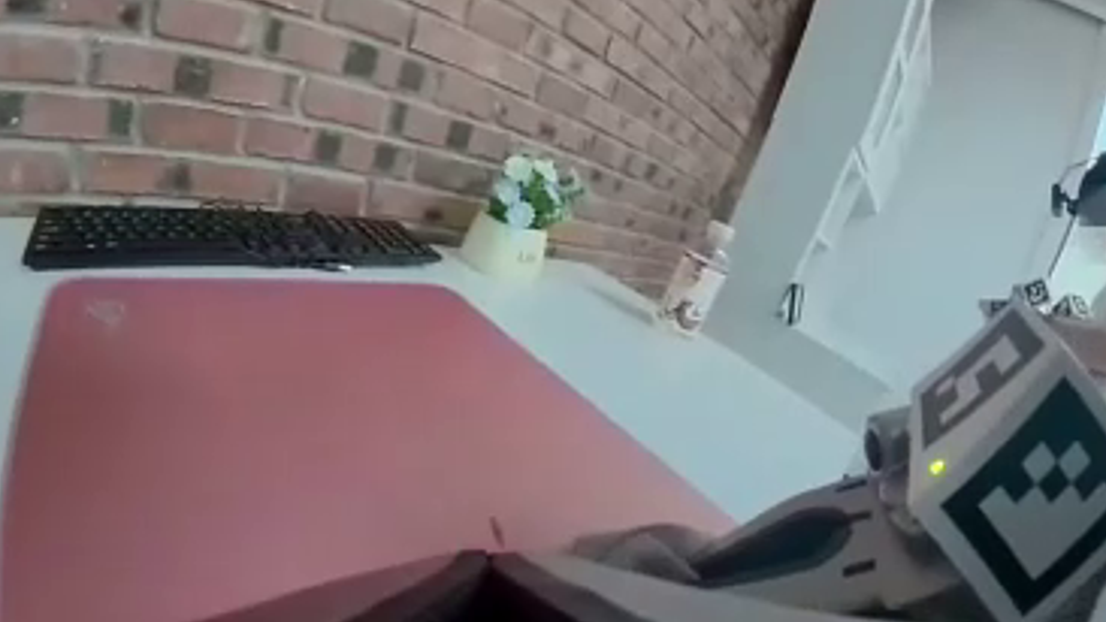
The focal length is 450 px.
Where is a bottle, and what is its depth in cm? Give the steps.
Pixel: (696, 276)
Endpoints: (673, 326), (725, 223)
Apparent size = √((725 - 673)² + (326 - 223)²) = 115 px
True size ≈ 17.2 cm
Depth = focal length · true size / apparent size = 450 · 17.2 / 115 = 67.3 cm
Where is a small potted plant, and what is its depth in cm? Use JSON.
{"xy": [530, 200], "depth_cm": 58.6}
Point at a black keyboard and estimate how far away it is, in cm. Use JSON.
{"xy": [74, 234], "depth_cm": 32.1}
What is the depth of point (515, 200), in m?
0.578
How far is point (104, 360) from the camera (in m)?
0.237
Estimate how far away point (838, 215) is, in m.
1.131
